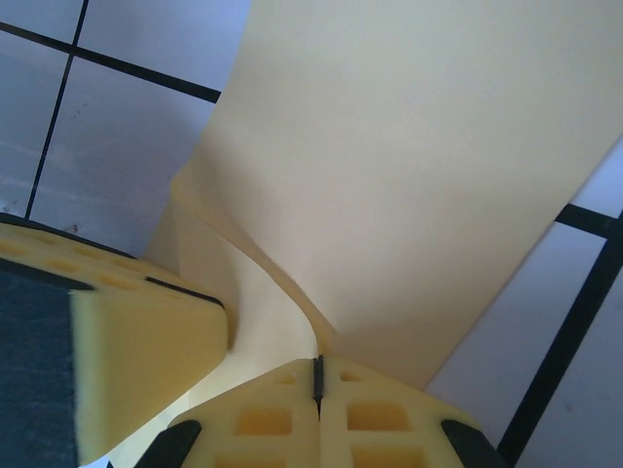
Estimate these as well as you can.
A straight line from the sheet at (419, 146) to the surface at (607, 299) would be 0.05 m long.
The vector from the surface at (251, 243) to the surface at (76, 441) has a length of 0.06 m.
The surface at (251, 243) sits 0.11 m from the camera.
